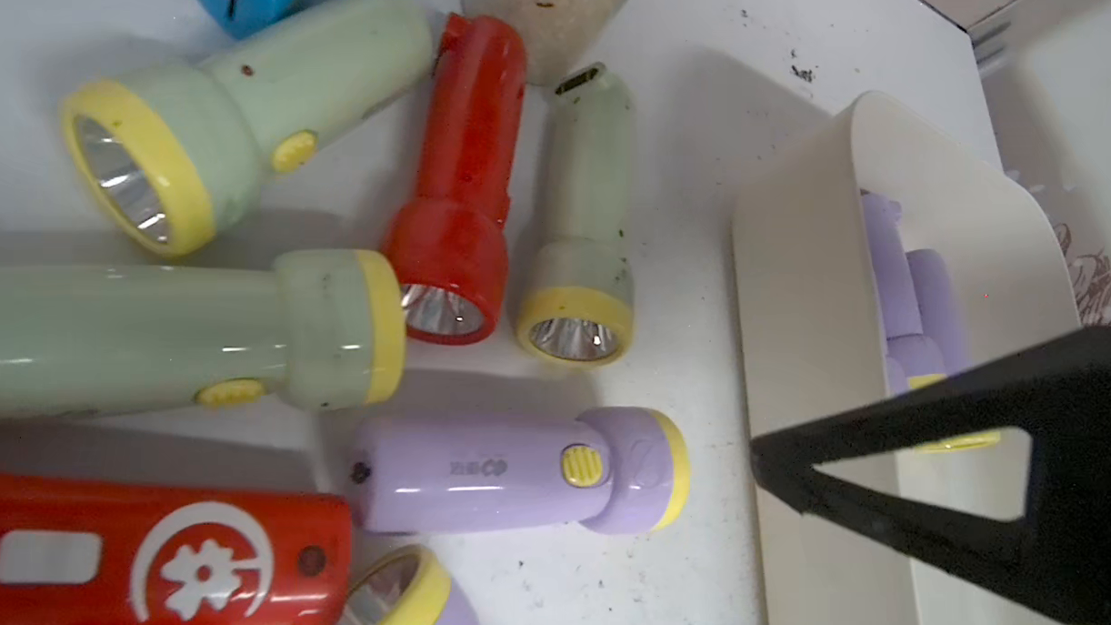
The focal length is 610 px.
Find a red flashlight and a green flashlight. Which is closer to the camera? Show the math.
Red flashlight: pixel (445, 246), depth ~ 19.6 cm
Green flashlight: pixel (177, 136), depth ~ 15.6 cm
Compare the depths: 15.6 < 19.6
Closer: green flashlight
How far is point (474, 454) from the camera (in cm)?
19.0
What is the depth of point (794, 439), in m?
0.160
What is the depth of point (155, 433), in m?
0.179
